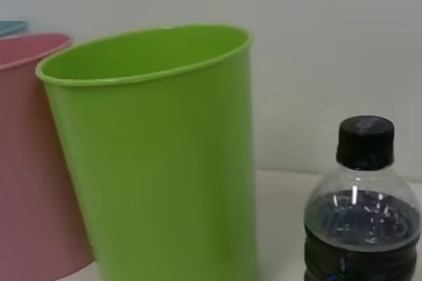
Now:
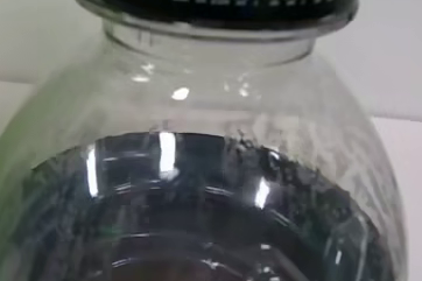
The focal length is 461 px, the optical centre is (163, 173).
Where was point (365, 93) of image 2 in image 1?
out of view
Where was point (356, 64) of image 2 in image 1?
out of view
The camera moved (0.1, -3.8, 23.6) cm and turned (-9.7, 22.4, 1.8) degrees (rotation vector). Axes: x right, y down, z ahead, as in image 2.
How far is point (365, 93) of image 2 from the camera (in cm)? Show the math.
In image 1: out of view, so can't triangulate
Depth by eye ~ 35.0 cm
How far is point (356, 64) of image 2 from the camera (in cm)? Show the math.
In image 1: out of view, so can't triangulate
Depth by eye ~ 33.5 cm
